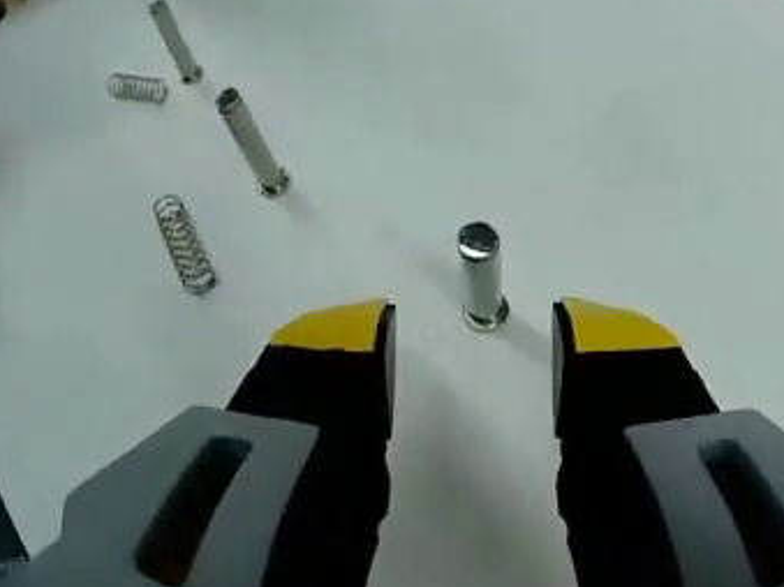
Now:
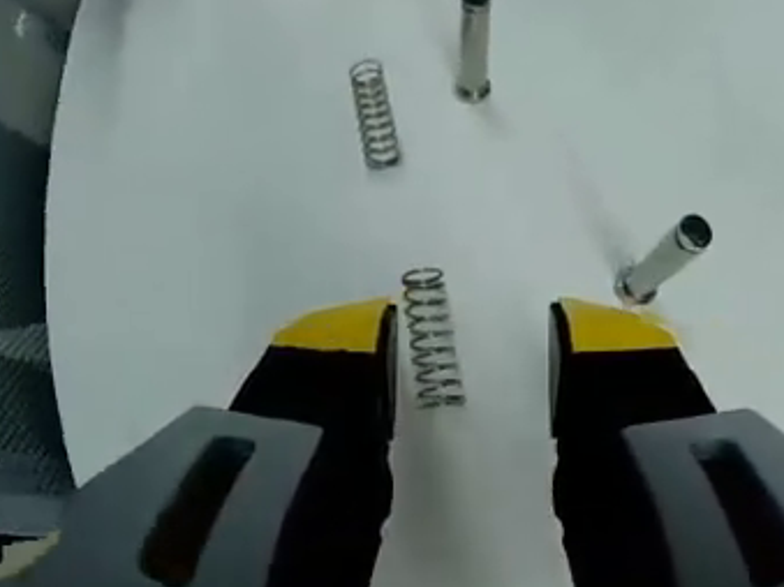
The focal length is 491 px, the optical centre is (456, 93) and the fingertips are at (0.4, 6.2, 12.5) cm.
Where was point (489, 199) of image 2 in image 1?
[311, 284]
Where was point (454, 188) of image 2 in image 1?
[276, 285]
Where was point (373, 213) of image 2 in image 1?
[207, 334]
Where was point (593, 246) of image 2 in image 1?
[427, 290]
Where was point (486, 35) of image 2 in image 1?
[254, 128]
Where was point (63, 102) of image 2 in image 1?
out of view
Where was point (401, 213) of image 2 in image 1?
[230, 326]
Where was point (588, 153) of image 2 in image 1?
[396, 205]
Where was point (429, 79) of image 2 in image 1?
[236, 189]
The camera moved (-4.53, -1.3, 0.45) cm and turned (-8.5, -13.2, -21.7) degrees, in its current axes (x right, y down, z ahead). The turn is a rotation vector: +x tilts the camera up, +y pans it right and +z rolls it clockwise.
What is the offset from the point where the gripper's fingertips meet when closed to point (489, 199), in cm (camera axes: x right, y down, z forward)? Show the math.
Same point in image 1: (311, 284)
Lens distortion: too large to triangulate
Depth ≈ 19.6 cm
Right of the camera = (x - centre x) × depth / focal length = (489 - 456) × 19.6 / 491 = 1.3 cm
Down from the camera = (y - centre y) × depth / focal length = (199 - 93) × 19.6 / 491 = 4.2 cm
From the fingertips = (right, down, depth) - fingertips = (1.3, 4.2, 19.6) - (0.4, 6.2, 12.5) = (0.9, -2.0, 7.1) cm
Between the fingers? no
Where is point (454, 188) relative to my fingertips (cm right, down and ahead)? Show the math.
Same point in image 1: (276, 285)
Lens distortion: too large to triangulate
Depth ≈ 20.0 cm
Right of the camera = (x - centre x) × depth / focal length = (454 - 456) × 20.0 / 491 = -0.1 cm
Down from the camera = (y - centre y) × depth / focal length = (188 - 93) × 20.0 / 491 = 3.9 cm
From the fingertips = (right, down, depth) - fingertips = (-0.1, 3.9, 20.0) - (0.4, 6.2, 12.5) = (-0.5, -2.3, 7.5) cm
Between the fingers? no
